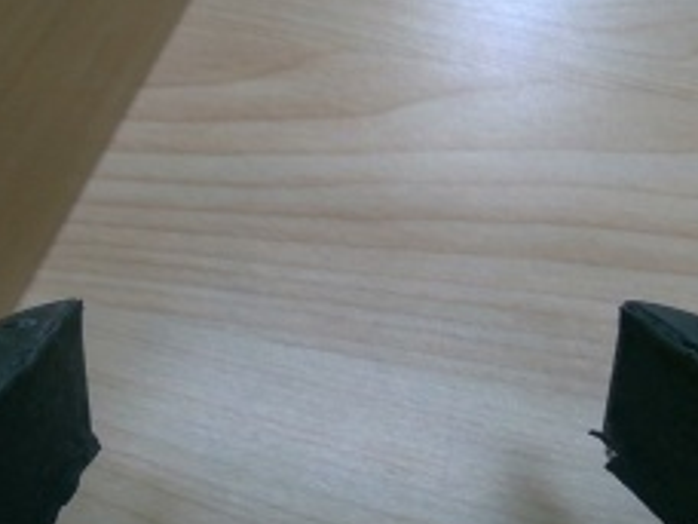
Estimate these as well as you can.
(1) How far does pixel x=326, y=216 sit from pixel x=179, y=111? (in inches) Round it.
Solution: 2 inches
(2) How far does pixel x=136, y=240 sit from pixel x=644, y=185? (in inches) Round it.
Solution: 4 inches
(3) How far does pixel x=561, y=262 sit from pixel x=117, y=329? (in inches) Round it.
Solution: 4 inches
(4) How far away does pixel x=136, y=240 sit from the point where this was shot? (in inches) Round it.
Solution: 6 inches
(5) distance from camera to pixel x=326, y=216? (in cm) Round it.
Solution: 15 centimeters
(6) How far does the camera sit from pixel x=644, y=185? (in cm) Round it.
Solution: 15 centimeters
